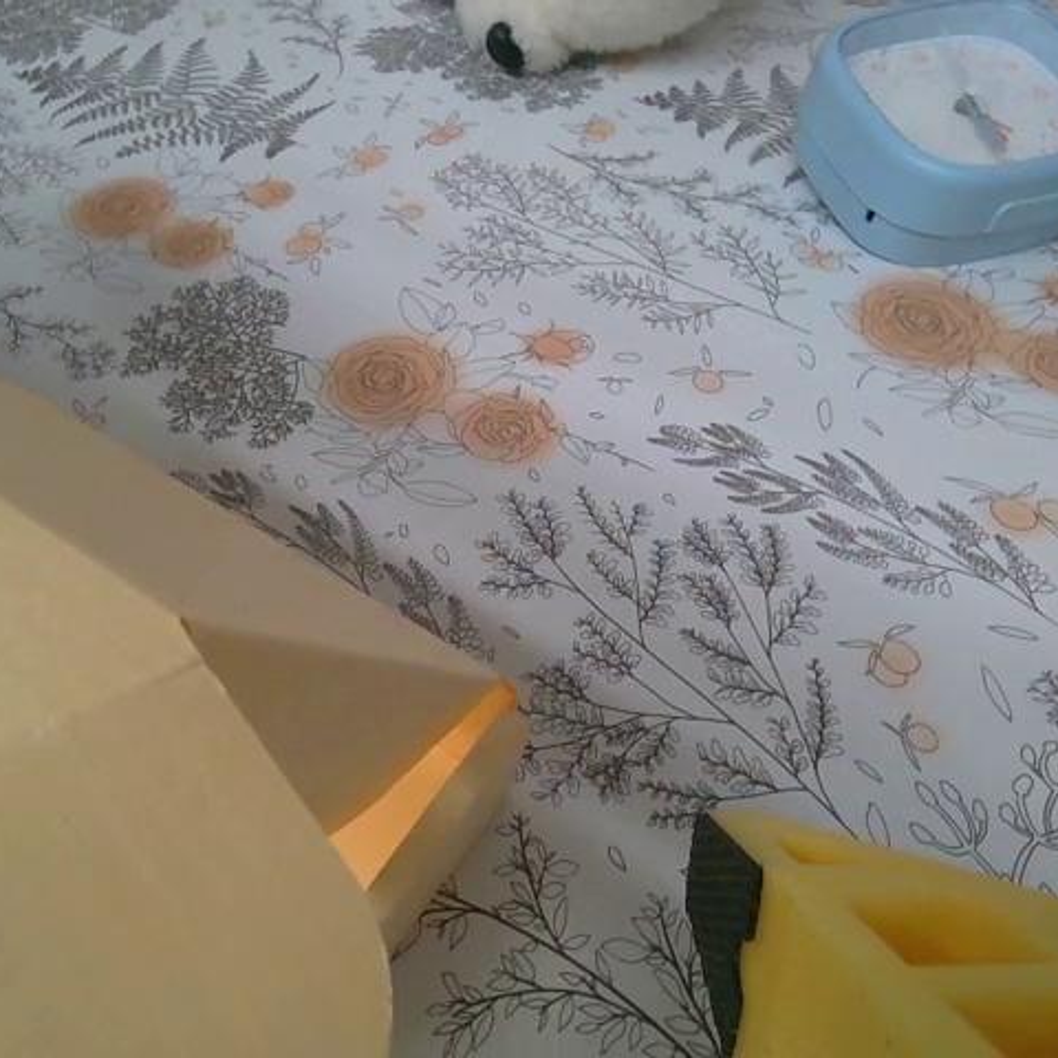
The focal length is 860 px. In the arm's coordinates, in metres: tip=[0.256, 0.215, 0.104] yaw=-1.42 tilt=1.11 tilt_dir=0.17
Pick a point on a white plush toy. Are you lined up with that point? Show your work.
White plush toy: at (525, 34)
Spot straight below the gripper: (480, 1008)
Offset right in the picture ~ 0.033 m
Offset up in the picture ~ 0.355 m
Picture right, in the arm's axes = (cos(yaw), sin(yaw)) = (cos(-1.42), sin(-1.42)) = (0.150, -0.989)
Picture up, in the arm's axes = (-sin(yaw), cos(yaw)) = (0.989, 0.150)
Move = offset right * picture right + offset up * picture up = 0.033 * (0.150, -0.989) + 0.355 * (0.989, 0.150) = (0.356, 0.021) m
Target = tip + move = (0.256, 0.215) + (0.356, 0.021) = (0.612, 0.236) m
Length of the move = sqrt(0.356**2 + 0.021**2) = 0.357 m
Lined up (within 0.02 m)? 0.357 >= 0.02, so no
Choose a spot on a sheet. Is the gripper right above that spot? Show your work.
Sheet: at (781, 505)
Spot straight below the gripper: (480, 1008)
Offset right in the picture ~ 0.086 m
Offset up in the picture ~ 0.118 m
Picture right, in the arm's axes = (cos(yaw), sin(yaw)) = (cos(-1.42), sin(-1.42)) = (0.150, -0.989)
Picture up, in the arm's axes = (-sin(yaw), cos(yaw)) = (0.989, 0.150)
Move = offset right * picture right + offset up * picture up = 0.086 * (0.150, -0.989) + 0.118 * (0.989, 0.150) = (0.130, -0.067) m
Target = tip + move = (0.256, 0.215) + (0.130, -0.067) = (0.386, 0.148) m
Length of the move = sqrt(0.130**2 + (-0.067)**2) = 0.146 m
Lined up (within 0.02 m)? 0.146 >= 0.02, so no
